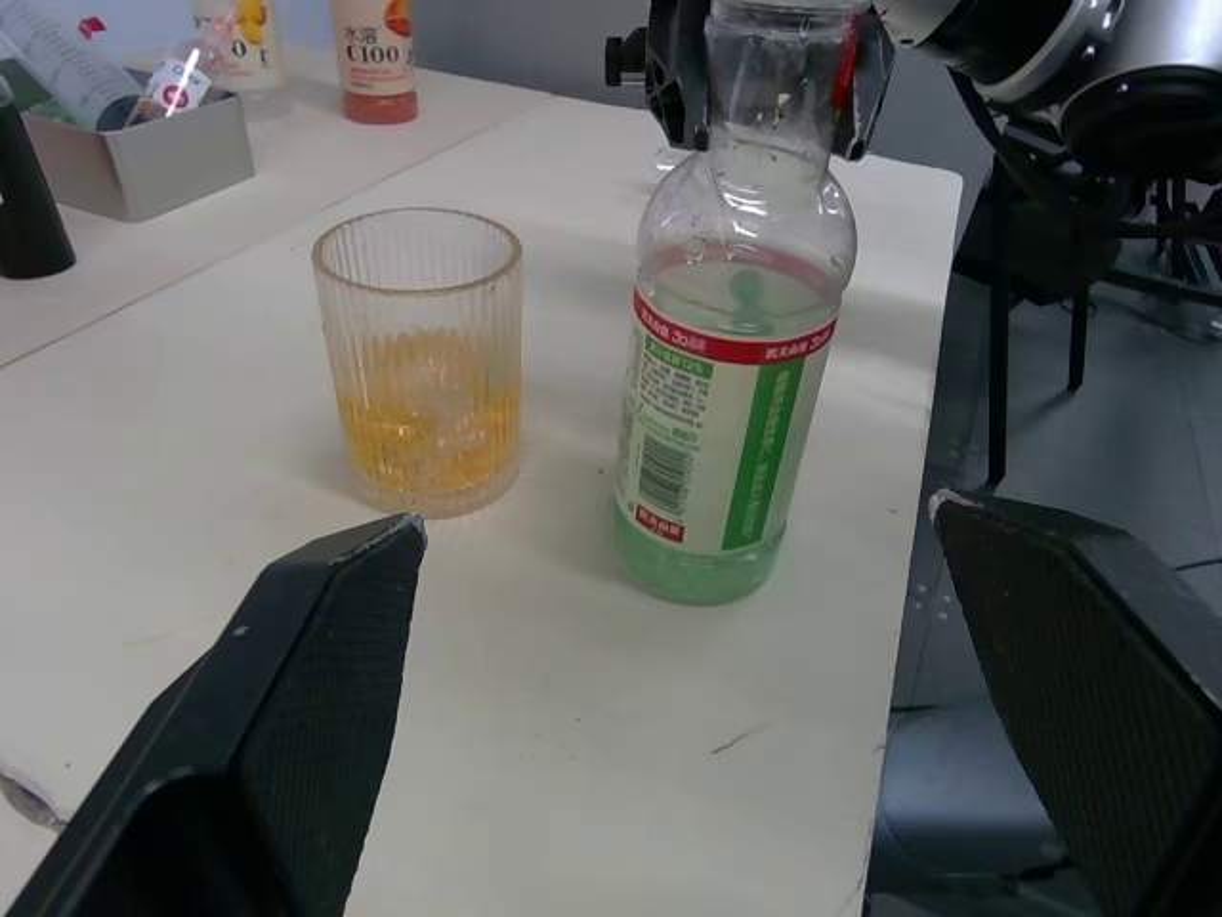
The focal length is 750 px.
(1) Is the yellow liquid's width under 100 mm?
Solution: Yes.
